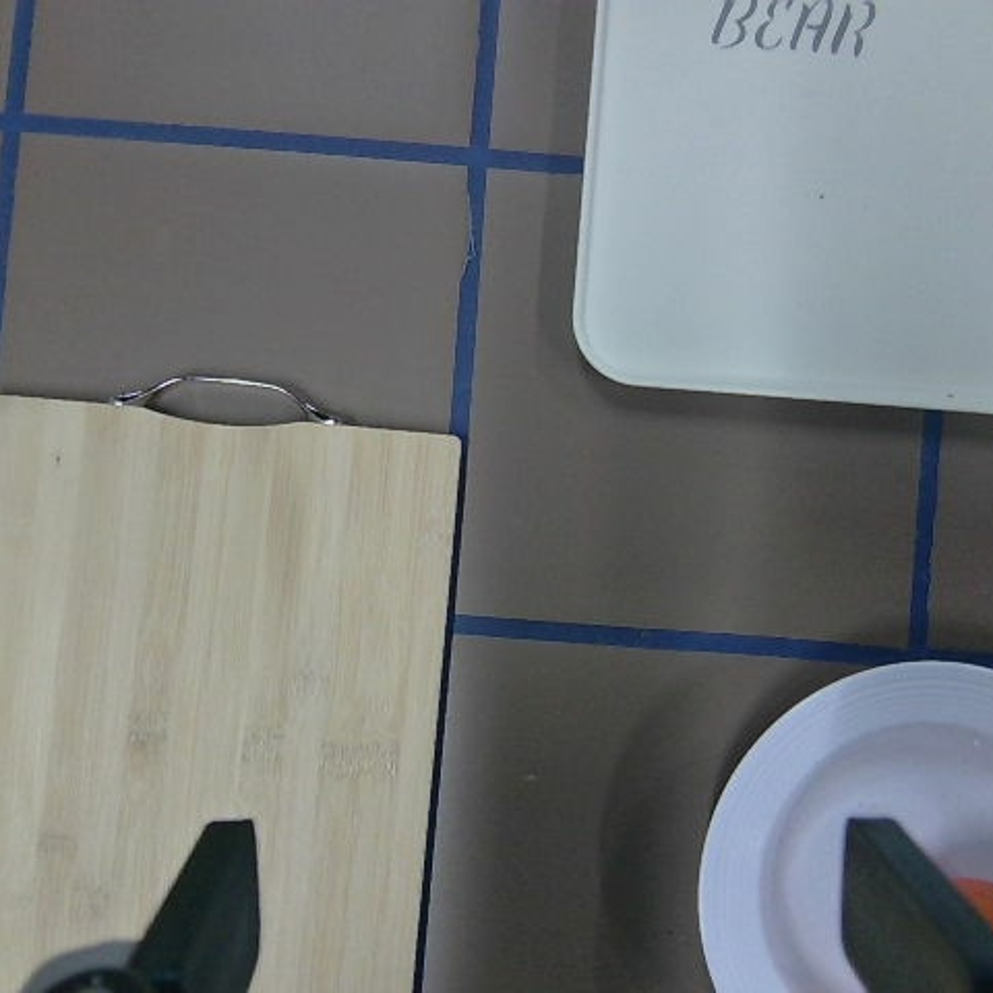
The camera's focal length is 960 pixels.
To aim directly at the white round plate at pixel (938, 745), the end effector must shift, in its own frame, down.
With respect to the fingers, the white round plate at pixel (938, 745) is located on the right.
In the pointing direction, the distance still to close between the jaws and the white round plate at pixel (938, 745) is 296 mm.
